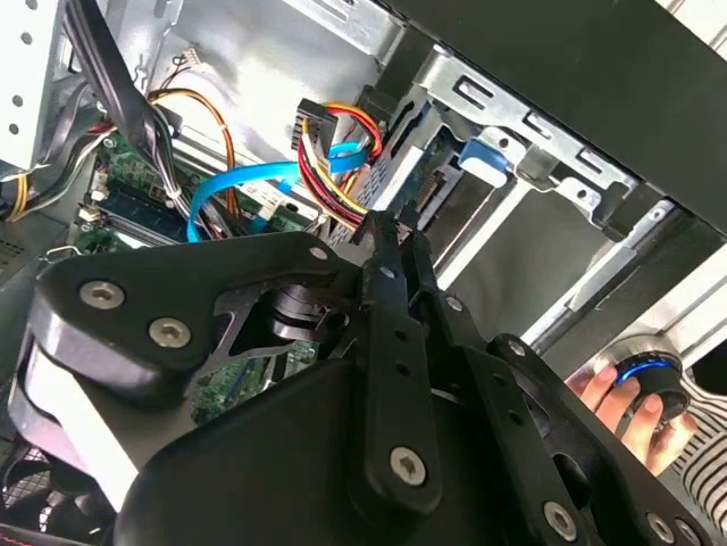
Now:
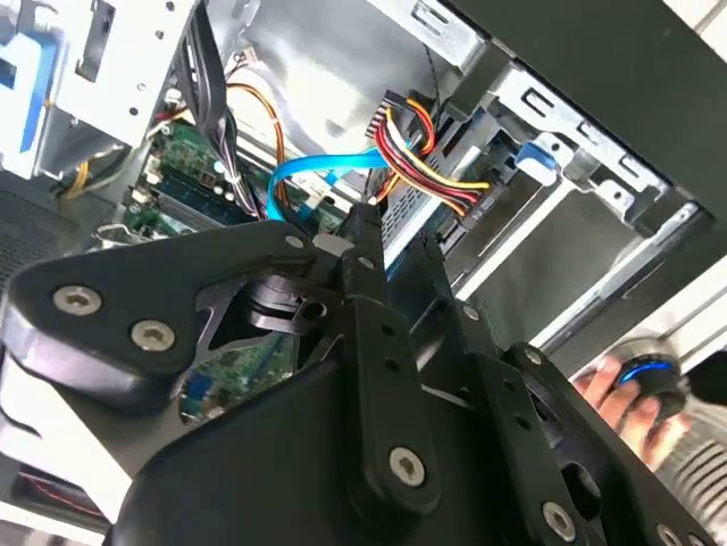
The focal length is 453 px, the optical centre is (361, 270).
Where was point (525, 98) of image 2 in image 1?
[458, 88]
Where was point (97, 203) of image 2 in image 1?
[46, 222]
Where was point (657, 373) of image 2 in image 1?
[657, 371]
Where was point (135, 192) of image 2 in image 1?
[82, 211]
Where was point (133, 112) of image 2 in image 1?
[13, 129]
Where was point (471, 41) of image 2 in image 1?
[386, 24]
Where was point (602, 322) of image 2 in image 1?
[574, 337]
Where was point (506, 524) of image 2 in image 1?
on the gripper
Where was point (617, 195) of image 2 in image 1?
[581, 193]
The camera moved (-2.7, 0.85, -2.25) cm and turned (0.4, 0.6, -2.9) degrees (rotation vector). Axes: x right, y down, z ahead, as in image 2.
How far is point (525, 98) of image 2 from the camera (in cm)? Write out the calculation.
Match in image 1: (458, 88)
Lens distortion: small
Corrected for the turn = (458, 88) rotated by (-0.4, -0.6, 2.9) degrees = (462, 97)
Shift in x = 462 - 525 = -63 px
Pixels from centre = 462 - 361 = 101 px
Depth = (focal length × move right - pixels from centre × move ahead) / shift = (453 × (-2.7) - 101 × (-2.25)) / (-63) = (-1223.1 - (-227.25)) / (-63) = -995.85 / (-63) = 15.8 cm
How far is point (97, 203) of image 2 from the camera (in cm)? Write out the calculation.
Match in image 1: (46, 222)
Lens distortion: small
Corrected for the turn = (46, 222) rotated by (-0.4, -0.6, 2.9) degrees = (42, 209)
Shift in x = 42 - 97 = -55 px
Pixels from centre = 42 - 361 = -319 px
Depth = (focal length × move right - pixels from centre × move ahead) / shift = (453 × (-2.7) - (-319) × (-2.25)) / (-55) = (-1223.1 - 717.75) / (-55) = -1940.85 / (-55) = 35.3 cm
